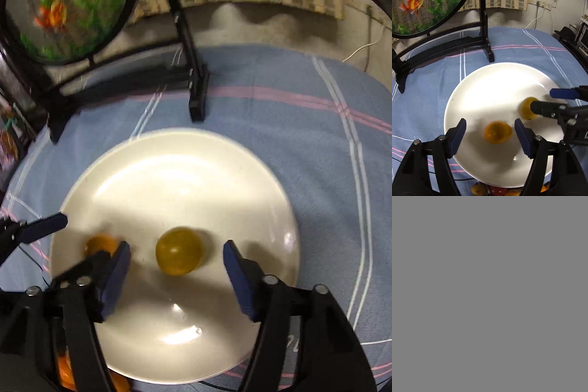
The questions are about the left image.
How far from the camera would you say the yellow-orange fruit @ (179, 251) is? 13cm
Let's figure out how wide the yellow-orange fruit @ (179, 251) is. 4cm
